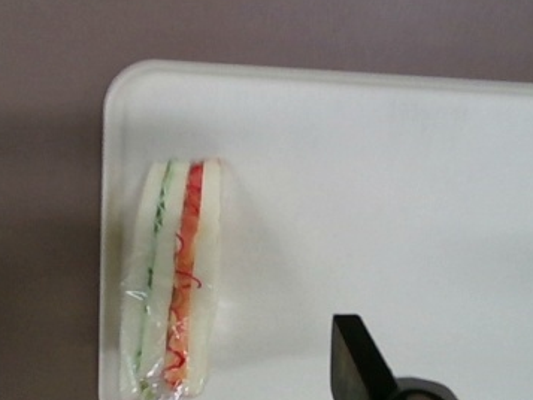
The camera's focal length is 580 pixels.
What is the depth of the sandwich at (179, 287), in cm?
38.3
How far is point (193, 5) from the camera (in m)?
0.365
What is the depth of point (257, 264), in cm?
38.9
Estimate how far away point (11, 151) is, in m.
0.386
